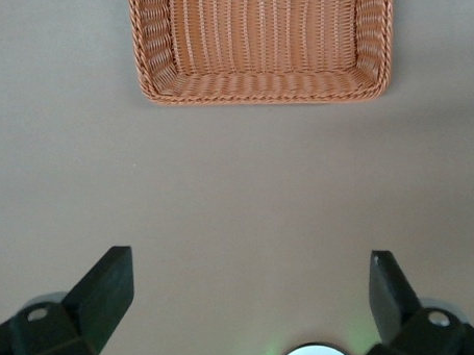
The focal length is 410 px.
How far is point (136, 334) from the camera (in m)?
0.718
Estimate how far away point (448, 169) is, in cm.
63.3
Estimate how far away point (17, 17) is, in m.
0.599
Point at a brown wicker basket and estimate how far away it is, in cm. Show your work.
Position in the image: (260, 6)
Opposite edges: (130, 12), (392, 3)
Apparent size = sqrt((392 - 130)^2 + (12 - 3)^2) = 262 px
Physical size ≈ 34.7 cm
Distance from the camera = focal length * physical size / apparent size = 410 * 34.7 / 262 = 54.3 cm
